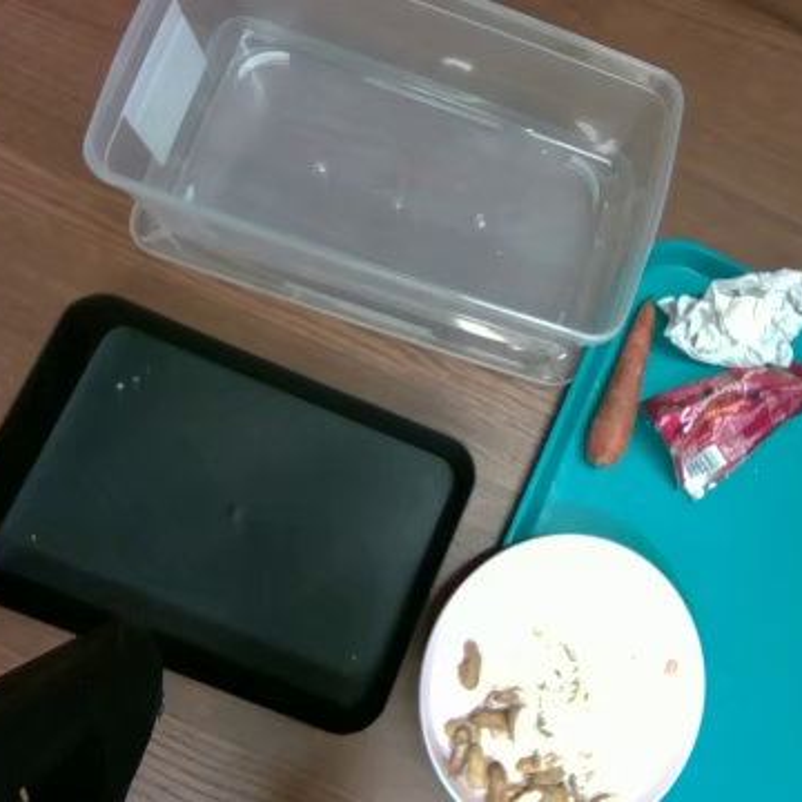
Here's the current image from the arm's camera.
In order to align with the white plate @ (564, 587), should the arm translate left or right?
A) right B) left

A

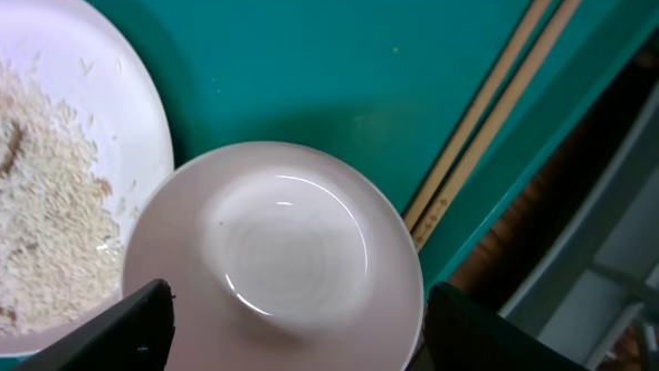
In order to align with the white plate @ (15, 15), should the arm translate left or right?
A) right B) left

B

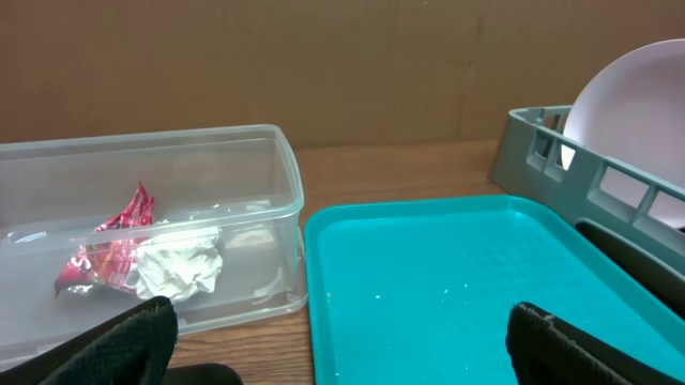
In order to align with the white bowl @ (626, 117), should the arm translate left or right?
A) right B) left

A

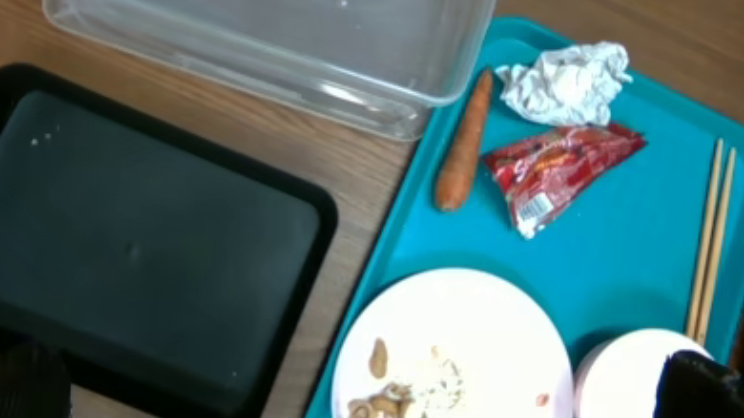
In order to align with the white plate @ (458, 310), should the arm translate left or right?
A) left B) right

B

